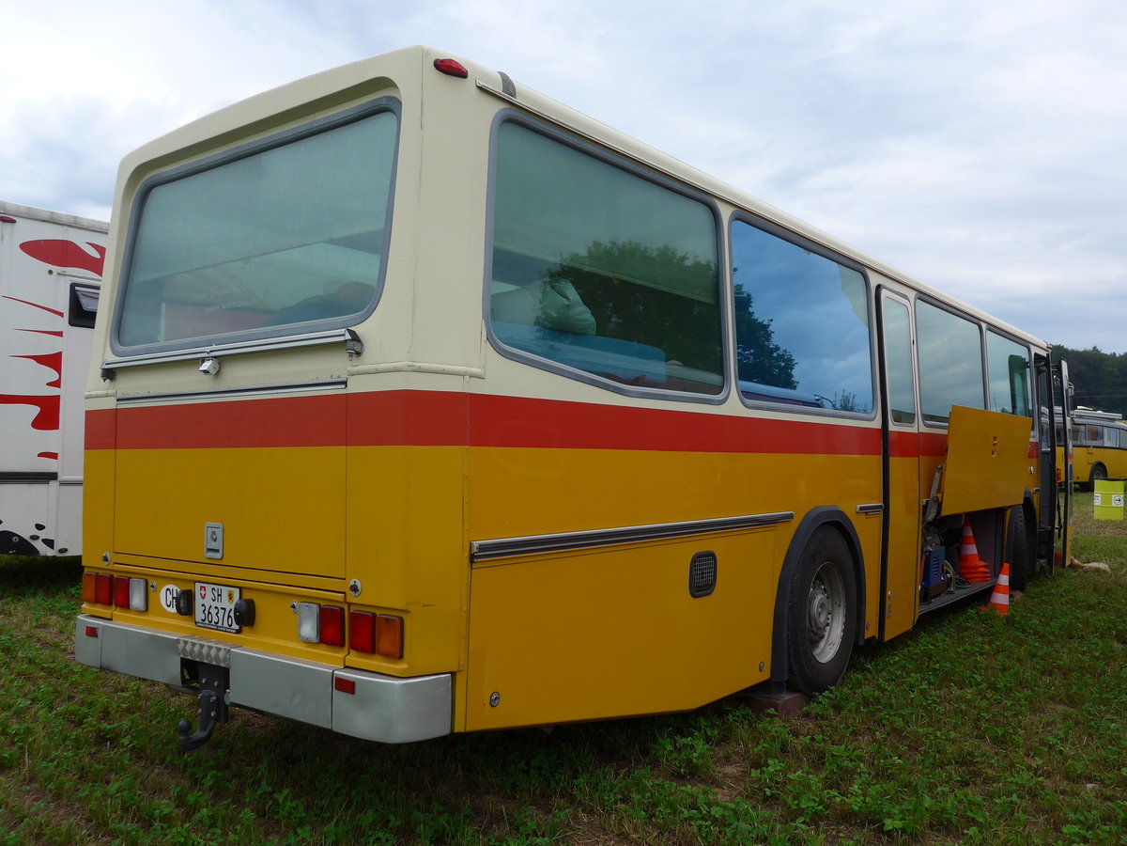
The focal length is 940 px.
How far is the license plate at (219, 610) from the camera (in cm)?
368.6
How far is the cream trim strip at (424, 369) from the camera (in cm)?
328.1
